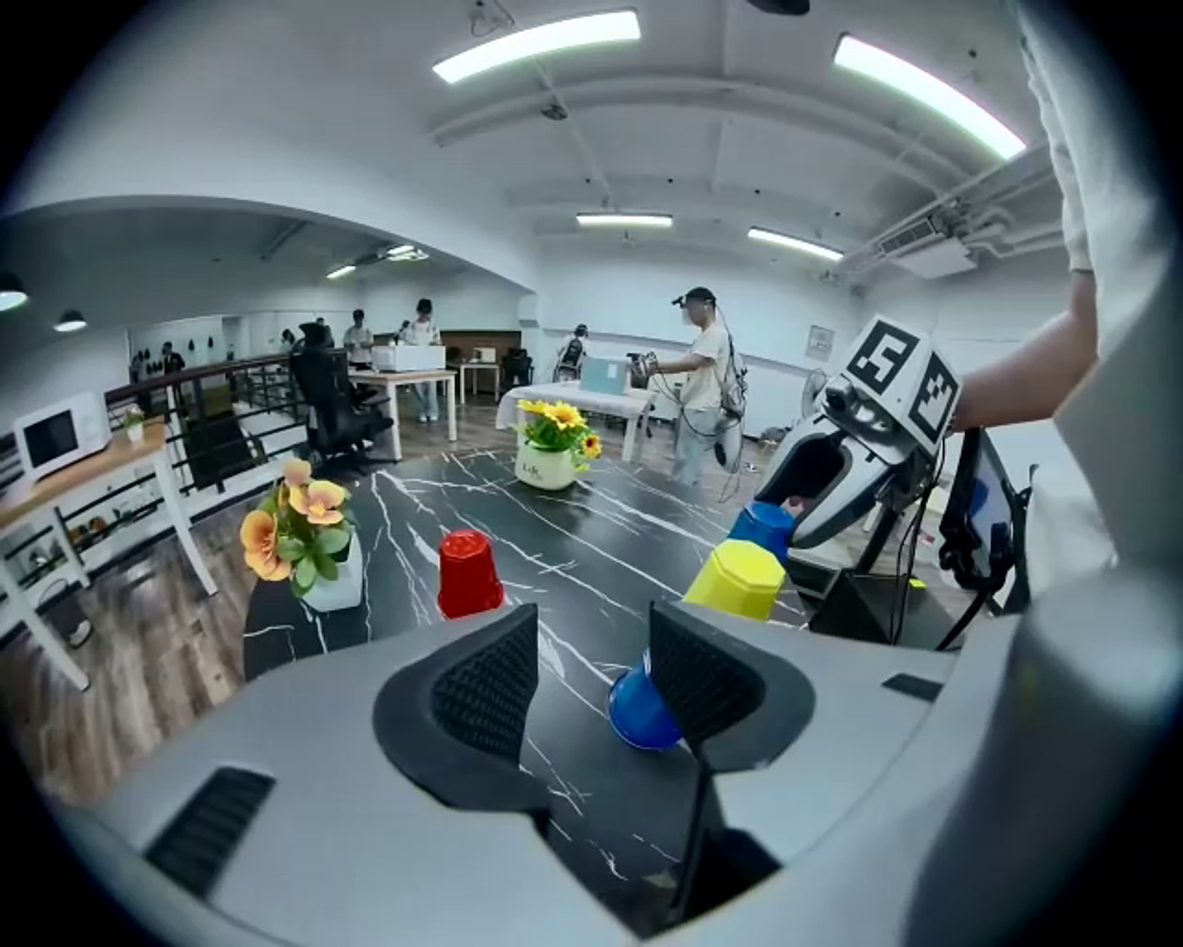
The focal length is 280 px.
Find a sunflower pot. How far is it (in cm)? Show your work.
Location: (540, 468)
Edge pixels: (516, 462), (576, 473)
Span in pixels = √((576 - 516)² + (473 - 462)²) = 61 px
Physical span ≈ 12.5 cm
Depth = focal length × physical span / span in pixels = 280 × 12.5 / 61 = 57.4 cm
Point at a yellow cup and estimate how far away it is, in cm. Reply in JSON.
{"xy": [742, 579], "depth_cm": 14.5}
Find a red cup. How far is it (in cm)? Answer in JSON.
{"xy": [470, 587], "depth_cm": 25.2}
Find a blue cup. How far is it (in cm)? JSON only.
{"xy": [762, 524], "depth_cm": 20.4}
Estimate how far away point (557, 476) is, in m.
0.553
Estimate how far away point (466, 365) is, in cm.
468.4
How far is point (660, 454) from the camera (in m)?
3.480
